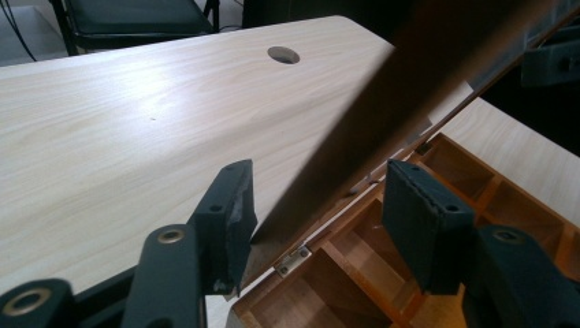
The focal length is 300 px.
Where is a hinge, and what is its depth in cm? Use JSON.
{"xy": [301, 254], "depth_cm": 17.5}
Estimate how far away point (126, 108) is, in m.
0.292
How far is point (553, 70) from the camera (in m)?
0.182
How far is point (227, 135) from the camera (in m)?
0.300
